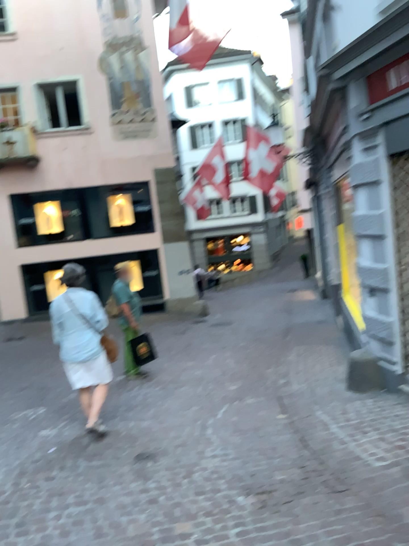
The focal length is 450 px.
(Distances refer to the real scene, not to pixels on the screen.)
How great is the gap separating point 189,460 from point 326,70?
150 inches

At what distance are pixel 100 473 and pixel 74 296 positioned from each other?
1610 mm

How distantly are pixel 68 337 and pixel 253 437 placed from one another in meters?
1.88

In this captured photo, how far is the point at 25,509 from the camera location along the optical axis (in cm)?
306

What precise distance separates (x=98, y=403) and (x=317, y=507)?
2356 mm

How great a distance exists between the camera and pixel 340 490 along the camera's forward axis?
282cm

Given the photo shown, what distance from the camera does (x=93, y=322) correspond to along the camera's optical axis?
4336 mm

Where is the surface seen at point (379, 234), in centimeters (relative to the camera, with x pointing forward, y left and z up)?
(459, -178, 33)

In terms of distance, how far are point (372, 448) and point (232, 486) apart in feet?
3.77

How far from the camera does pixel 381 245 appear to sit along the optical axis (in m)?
4.57

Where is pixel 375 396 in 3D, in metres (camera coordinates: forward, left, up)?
(4.19, -1.58, -1.20)

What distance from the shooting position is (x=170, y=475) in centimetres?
324

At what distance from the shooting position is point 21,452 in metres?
4.23

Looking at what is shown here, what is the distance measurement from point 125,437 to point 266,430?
4.18ft

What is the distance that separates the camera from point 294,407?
423 centimetres

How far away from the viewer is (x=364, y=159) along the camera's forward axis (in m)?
4.53

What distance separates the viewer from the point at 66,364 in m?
4.29

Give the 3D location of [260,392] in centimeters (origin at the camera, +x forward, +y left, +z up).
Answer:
(464, -58, -128)
